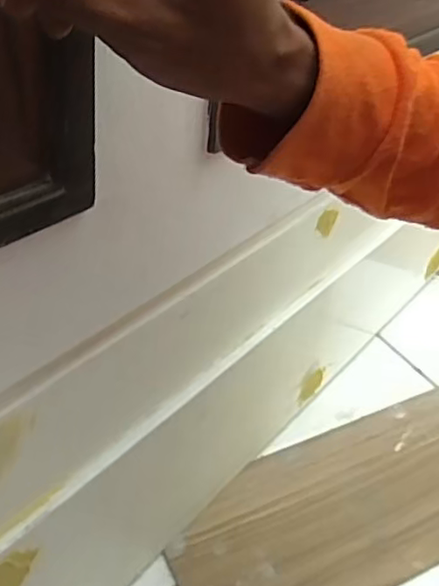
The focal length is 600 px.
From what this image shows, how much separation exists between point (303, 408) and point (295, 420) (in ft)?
0.06

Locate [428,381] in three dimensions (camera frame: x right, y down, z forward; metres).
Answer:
(0.251, 0.093, 0.844)

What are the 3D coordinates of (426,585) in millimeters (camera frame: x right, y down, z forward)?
(174, 243, 649)

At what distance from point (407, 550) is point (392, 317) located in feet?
1.08

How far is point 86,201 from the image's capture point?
323 mm

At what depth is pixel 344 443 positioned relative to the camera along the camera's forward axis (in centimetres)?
75.4

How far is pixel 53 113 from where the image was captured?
0.28 m

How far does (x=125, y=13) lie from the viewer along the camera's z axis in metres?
0.17

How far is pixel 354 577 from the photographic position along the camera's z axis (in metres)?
0.64

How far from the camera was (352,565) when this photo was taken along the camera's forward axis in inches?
25.62

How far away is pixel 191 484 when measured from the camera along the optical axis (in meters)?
0.66

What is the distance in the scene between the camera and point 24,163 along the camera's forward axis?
0.29 meters

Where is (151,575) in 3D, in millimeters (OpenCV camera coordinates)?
(-68, 242, 614)

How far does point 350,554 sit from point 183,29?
0.58 metres

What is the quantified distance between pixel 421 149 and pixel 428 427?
542mm

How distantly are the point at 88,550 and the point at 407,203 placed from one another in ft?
1.40

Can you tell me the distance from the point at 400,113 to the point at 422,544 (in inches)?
20.22

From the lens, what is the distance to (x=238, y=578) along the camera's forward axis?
0.62 m
